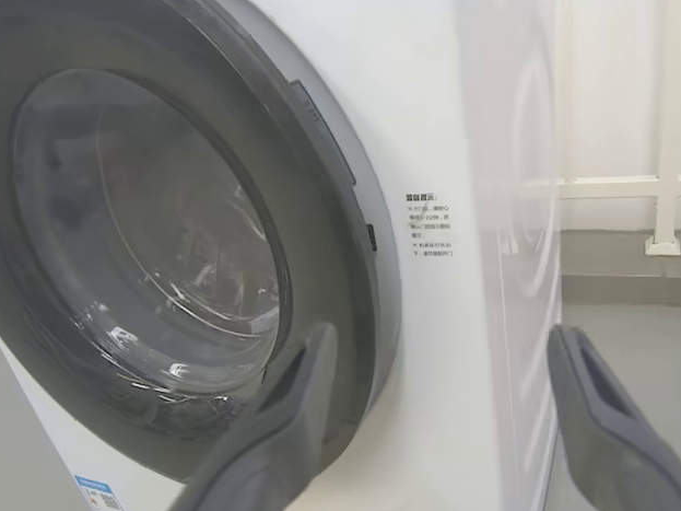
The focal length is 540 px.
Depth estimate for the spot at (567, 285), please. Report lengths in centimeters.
115.4 centimeters

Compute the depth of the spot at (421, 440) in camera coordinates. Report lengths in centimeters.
45.3 centimeters

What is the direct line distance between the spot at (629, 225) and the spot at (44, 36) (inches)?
48.3 inches

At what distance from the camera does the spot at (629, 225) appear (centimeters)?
124.0 centimeters

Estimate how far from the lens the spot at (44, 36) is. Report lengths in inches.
16.8 inches

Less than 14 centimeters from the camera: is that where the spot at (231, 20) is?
no

